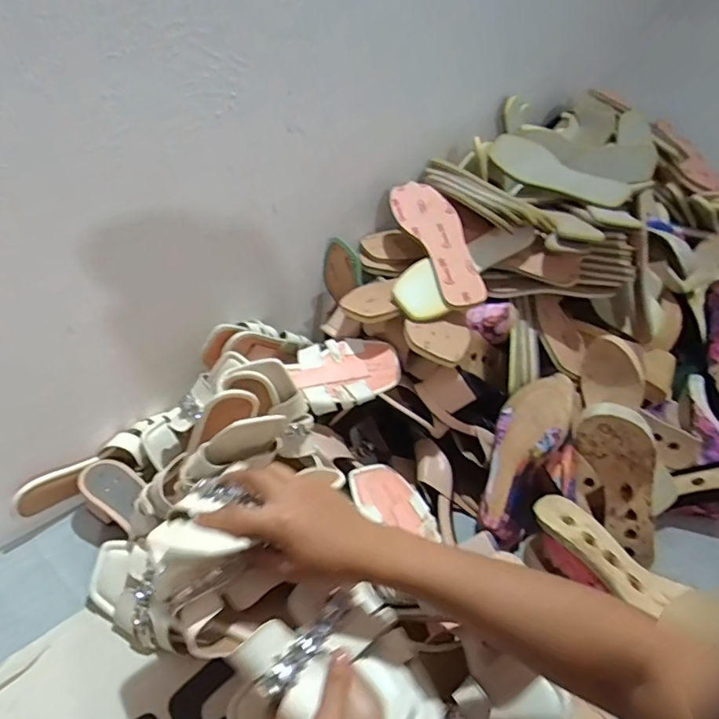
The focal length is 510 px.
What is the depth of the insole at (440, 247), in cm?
72.6
